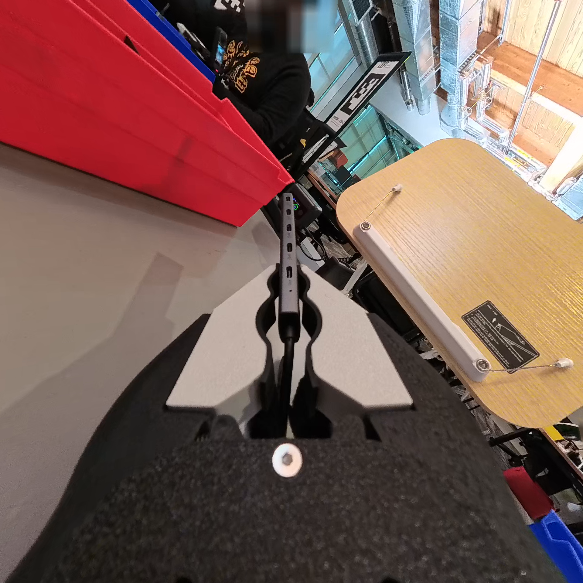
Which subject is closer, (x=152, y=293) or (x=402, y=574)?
(x=402, y=574)

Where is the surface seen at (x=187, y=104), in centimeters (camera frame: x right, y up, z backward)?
(-8.2, 14.8, -19.3)

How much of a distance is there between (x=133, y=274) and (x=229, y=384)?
0.493ft

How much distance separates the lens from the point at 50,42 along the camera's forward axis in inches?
5.41

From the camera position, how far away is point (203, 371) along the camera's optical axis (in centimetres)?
7.2

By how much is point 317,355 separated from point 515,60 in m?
5.168

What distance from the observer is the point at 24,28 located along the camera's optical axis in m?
0.130

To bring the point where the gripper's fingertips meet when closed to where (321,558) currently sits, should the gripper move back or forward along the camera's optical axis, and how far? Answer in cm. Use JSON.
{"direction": "back", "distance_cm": 11.4}

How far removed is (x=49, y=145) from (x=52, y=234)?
8.0cm

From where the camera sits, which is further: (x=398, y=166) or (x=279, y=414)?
(x=398, y=166)

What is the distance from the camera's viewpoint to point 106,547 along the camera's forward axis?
0.129 ft

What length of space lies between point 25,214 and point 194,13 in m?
1.207

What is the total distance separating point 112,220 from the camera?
19.5 centimetres

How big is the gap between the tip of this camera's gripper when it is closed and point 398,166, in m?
0.306

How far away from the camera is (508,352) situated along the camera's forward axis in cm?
25.7

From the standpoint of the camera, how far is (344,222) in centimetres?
33.2

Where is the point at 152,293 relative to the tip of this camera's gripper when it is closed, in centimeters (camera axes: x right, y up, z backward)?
(-10.1, -1.7, -2.7)

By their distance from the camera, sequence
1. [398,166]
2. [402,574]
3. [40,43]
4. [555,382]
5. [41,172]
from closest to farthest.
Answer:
[402,574] < [40,43] < [41,172] < [555,382] < [398,166]

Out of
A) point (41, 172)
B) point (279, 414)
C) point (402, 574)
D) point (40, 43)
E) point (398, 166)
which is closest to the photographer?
point (402, 574)

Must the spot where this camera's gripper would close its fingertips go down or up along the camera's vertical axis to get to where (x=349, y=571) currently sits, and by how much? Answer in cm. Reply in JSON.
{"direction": "down", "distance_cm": 5.8}

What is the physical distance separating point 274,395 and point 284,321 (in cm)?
2.8

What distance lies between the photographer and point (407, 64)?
3.965 meters

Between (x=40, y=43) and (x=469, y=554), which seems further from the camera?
(x=40, y=43)

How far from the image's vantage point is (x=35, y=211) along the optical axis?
154mm

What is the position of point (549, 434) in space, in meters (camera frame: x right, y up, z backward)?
(2.907, -1.607, -2.757)

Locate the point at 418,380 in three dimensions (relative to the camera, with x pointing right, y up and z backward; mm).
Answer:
(36, -25, -70)

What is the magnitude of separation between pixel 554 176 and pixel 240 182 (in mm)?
4903
